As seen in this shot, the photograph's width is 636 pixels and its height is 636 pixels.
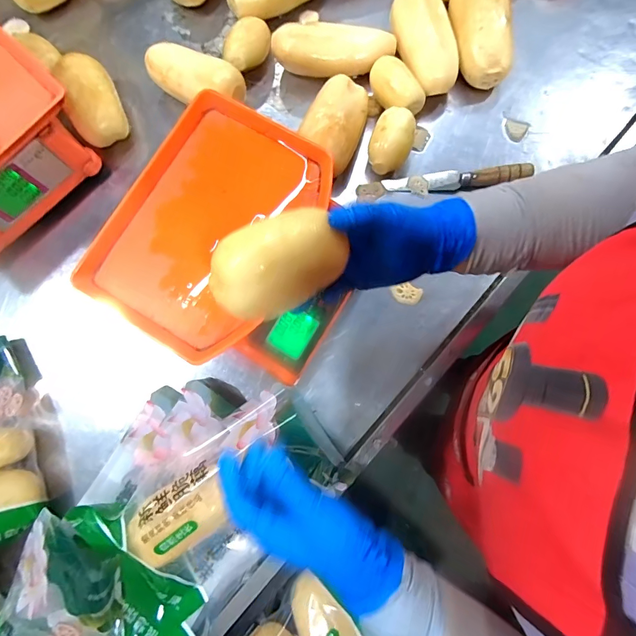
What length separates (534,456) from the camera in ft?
0.728

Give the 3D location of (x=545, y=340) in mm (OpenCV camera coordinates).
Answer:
(144, 14, 238)

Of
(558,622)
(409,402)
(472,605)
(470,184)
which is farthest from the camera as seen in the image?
(470,184)

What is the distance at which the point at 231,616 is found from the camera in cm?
46.3

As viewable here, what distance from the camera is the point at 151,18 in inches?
24.37

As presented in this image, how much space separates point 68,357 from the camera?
57.5 cm

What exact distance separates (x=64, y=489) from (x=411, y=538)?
1.037m

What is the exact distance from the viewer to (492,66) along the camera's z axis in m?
0.533

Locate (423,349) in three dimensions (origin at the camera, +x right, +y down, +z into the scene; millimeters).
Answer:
(149, 44, 531)

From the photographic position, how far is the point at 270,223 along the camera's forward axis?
0.886ft

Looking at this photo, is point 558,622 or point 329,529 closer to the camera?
point 558,622

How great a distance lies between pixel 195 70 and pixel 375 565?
0.633 m

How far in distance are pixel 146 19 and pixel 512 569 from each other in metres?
0.849

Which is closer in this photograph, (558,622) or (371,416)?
(558,622)

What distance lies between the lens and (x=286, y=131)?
43.8 cm

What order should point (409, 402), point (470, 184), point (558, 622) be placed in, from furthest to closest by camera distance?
1. point (470, 184)
2. point (409, 402)
3. point (558, 622)

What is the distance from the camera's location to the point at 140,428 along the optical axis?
48.2cm

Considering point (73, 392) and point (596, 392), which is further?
point (73, 392)

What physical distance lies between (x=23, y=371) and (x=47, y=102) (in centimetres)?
36.5

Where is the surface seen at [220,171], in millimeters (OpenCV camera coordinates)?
(-119, -179, 457)

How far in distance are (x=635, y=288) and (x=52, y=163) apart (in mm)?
679

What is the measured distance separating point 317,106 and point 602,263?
41.6cm

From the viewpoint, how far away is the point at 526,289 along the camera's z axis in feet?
1.592
